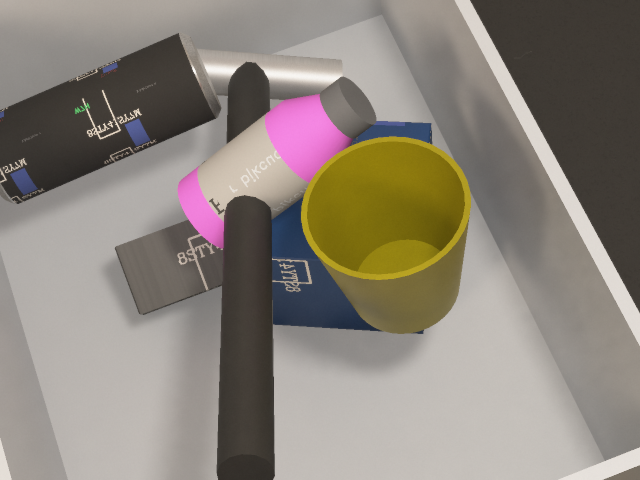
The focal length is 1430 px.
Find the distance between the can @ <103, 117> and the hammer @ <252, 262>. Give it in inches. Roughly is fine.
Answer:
Somewhere around 6 in.
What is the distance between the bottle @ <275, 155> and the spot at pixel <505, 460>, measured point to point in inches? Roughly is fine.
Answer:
It's about 9 in.
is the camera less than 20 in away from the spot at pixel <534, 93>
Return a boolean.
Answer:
false
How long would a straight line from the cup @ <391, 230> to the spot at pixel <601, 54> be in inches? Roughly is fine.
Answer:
Roughly 10 in in a straight line.
